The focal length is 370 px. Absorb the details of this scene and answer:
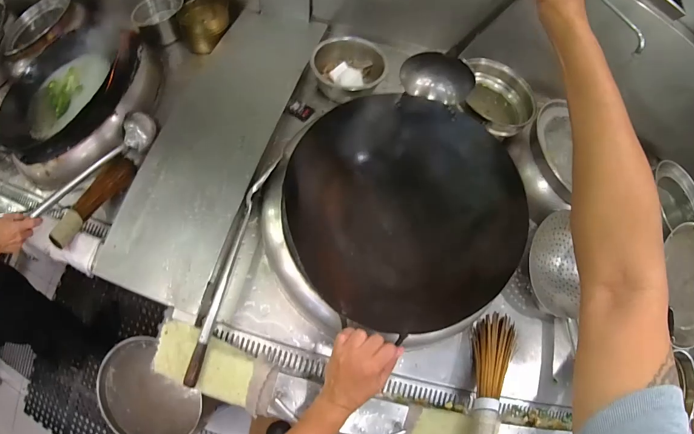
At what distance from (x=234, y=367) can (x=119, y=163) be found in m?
0.60

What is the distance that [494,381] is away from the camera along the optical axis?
0.66 meters

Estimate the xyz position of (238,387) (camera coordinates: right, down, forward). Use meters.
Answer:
(-0.207, 0.323, 0.637)

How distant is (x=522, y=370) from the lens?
0.77m

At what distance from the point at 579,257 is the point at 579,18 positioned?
0.22 meters

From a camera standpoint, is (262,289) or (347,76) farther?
(347,76)

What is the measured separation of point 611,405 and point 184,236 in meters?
0.78

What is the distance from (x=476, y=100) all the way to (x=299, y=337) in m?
0.70

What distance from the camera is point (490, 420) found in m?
0.62

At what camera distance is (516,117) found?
0.92 m

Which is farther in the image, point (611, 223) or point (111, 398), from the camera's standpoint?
point (111, 398)

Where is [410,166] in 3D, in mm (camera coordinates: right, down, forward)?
(129, -103, 746)

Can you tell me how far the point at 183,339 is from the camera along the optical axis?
0.66m

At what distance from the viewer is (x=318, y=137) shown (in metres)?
0.66

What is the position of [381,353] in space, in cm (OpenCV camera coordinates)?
(4.9, 19.0, 49.7)

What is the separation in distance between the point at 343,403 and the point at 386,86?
85.7cm

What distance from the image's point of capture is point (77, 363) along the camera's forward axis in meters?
1.39

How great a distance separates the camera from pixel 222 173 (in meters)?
0.81

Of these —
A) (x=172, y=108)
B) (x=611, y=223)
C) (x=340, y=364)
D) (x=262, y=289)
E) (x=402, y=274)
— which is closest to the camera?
(x=611, y=223)

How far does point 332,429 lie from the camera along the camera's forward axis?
0.47 meters

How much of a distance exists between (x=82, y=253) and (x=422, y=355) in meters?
0.82

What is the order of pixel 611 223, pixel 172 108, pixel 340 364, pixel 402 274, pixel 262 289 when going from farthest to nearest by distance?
pixel 172 108 > pixel 262 289 > pixel 402 274 > pixel 340 364 > pixel 611 223

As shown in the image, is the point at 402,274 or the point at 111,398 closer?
the point at 402,274
